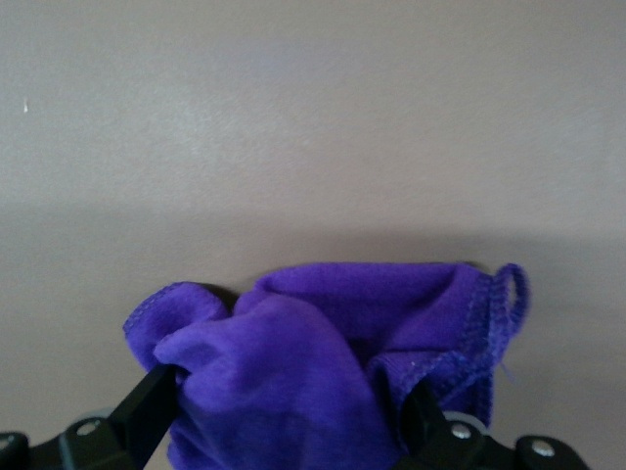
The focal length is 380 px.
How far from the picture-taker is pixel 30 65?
0.164m

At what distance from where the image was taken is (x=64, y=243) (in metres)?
0.172

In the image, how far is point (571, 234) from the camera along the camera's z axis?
154 millimetres

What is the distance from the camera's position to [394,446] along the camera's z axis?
0.425 feet

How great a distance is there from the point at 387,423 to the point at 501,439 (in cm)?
7.2

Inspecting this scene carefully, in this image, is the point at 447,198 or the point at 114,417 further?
the point at 447,198

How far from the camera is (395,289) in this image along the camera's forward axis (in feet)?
0.496

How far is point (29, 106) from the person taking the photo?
166mm

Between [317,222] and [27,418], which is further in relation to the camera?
[27,418]

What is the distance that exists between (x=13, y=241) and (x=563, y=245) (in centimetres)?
24.3

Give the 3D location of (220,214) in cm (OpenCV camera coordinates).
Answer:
(-4.1, -0.9, 16.4)

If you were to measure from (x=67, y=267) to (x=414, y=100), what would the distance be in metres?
0.170

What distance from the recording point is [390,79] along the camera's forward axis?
0.153 metres

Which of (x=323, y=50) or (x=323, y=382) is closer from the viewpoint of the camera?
(x=323, y=382)

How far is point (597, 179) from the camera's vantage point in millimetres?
151

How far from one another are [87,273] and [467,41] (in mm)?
191

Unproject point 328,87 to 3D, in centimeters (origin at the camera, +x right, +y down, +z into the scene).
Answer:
(0.5, -6.1, 15.5)
